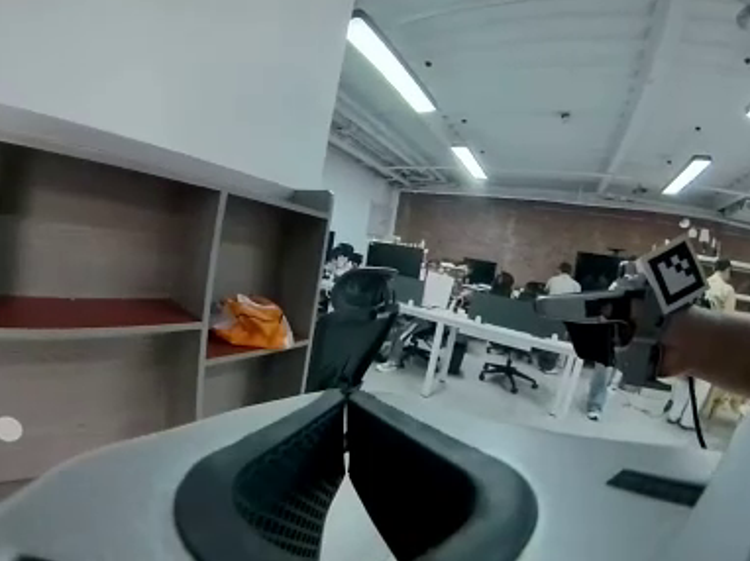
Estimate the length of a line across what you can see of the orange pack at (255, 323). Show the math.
True span ≈ 13.5 cm
Edges: (220, 318), (290, 329)
Apparent span = √((290 − 220)² + (329 − 318)²) = 71 px
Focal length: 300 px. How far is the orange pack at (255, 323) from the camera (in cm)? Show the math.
Depth = focal length × true span / apparent span = 300 × 13.5 / 71 = 57.0 cm
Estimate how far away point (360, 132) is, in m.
3.939
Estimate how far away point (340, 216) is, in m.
4.478
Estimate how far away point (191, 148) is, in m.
0.502
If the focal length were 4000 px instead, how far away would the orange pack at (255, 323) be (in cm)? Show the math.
Depth = focal length × true span / apparent span = 4000 × 13.5 / 71 = 760.6 cm
